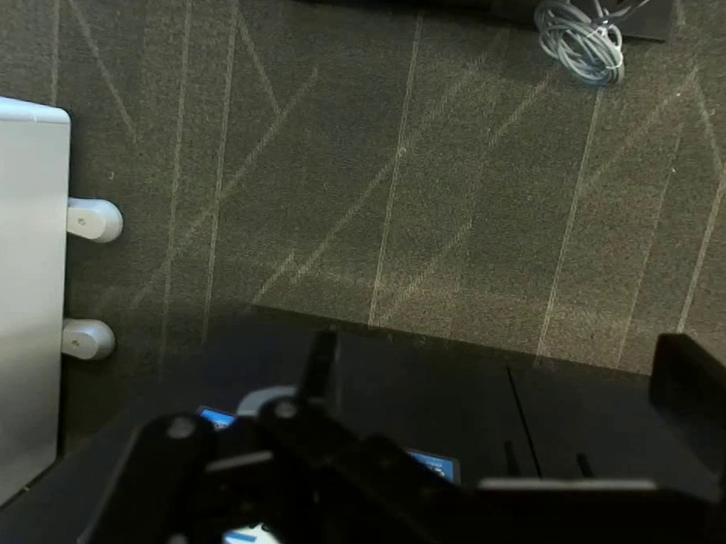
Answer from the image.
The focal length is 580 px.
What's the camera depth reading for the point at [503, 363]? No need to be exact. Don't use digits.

nine hundred twenty-six millimetres

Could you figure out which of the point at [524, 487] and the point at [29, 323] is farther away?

the point at [29, 323]

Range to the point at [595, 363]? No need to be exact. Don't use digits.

nine hundred eighty-eight millimetres

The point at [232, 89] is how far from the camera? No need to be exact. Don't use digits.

nine hundred seventy-five millimetres

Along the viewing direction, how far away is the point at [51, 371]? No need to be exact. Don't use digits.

one thousand one hundred fifteen millimetres

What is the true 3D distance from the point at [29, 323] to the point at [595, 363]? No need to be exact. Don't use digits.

nine hundred seventy-seven millimetres

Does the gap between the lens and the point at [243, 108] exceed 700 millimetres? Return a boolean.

true

